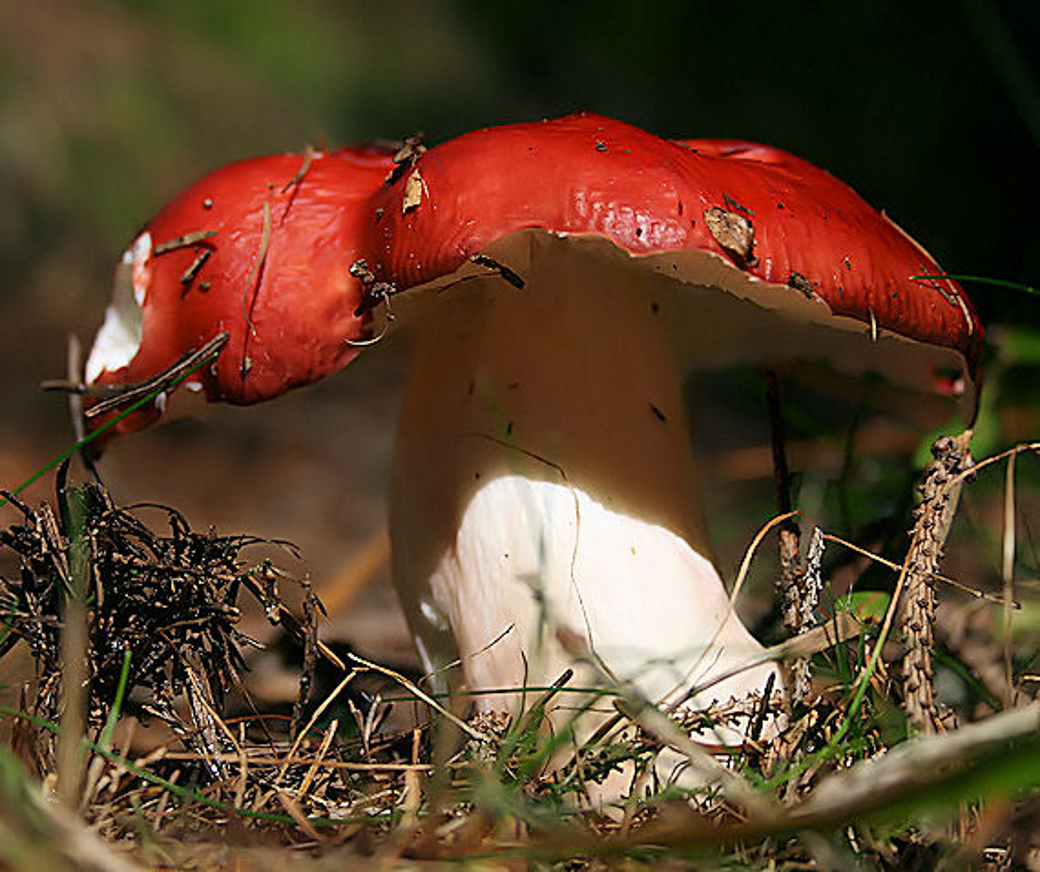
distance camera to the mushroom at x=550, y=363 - 165 mm
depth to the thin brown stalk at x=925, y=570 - 146 mm
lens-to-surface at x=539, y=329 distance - 166 mm
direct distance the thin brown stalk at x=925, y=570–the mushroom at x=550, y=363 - 47 mm
